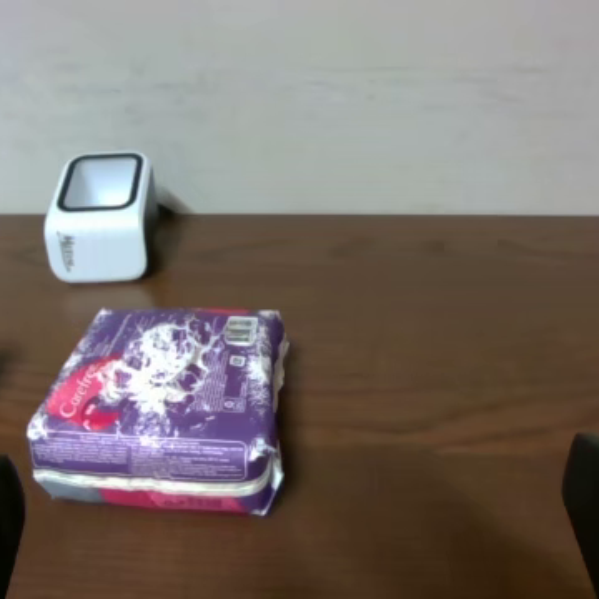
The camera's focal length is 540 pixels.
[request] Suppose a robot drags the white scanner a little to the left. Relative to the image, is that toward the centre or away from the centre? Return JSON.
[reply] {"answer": "away from the centre"}
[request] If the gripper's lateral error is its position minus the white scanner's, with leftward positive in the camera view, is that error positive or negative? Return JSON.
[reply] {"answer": "negative"}
